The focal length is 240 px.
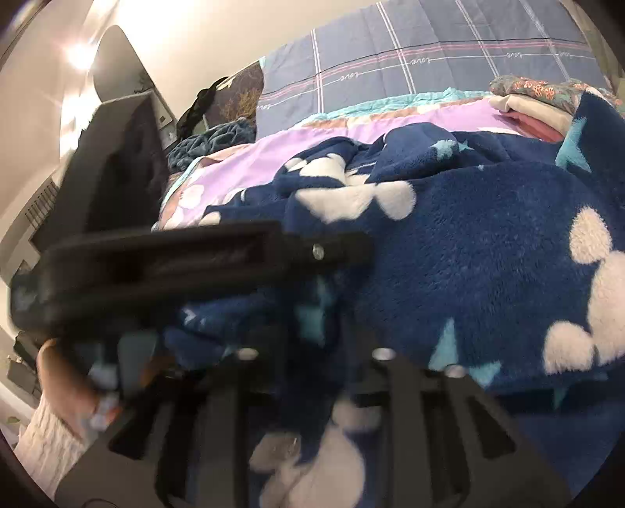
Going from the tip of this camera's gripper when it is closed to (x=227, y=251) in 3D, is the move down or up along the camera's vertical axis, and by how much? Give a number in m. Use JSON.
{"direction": "up", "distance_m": 0.036}

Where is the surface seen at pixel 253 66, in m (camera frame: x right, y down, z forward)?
(-0.277, -0.871, 0.878)

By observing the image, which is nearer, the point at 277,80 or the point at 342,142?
the point at 342,142

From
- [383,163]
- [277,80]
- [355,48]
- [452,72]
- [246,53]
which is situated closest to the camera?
[383,163]

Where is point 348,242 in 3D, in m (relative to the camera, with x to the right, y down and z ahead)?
(0.019, -0.004, 0.122)

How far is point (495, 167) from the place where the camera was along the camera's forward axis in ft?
0.380

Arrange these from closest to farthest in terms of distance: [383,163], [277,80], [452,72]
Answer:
[383,163] < [452,72] < [277,80]

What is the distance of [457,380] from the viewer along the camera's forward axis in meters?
0.064

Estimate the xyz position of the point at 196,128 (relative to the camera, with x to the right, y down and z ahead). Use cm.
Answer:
(-66.9, -70.6, 115.7)

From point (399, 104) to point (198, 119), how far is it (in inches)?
43.05

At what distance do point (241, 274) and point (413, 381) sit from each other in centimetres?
6.5

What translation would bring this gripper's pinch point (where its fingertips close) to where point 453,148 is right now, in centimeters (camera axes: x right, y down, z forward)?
(12.5, -12.7, 4.4)

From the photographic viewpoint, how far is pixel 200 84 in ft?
3.804

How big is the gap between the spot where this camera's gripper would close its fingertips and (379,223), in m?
0.069

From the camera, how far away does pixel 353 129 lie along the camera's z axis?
56.8 centimetres

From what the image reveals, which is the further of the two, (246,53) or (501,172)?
(246,53)

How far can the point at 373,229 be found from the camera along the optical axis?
5.74 inches

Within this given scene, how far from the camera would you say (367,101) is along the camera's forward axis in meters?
0.638

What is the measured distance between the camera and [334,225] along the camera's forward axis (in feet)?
0.505

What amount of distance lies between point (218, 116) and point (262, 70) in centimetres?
35.4

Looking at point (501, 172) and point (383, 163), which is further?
point (383, 163)

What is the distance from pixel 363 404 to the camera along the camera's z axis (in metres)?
0.069

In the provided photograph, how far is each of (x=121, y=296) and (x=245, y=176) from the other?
54.5 cm

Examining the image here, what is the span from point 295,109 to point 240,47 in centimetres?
67.9

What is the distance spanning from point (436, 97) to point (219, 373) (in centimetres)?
76.7

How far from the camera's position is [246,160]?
597 millimetres

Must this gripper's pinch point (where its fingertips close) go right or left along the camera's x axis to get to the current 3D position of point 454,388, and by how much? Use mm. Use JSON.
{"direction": "right", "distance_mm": 47}
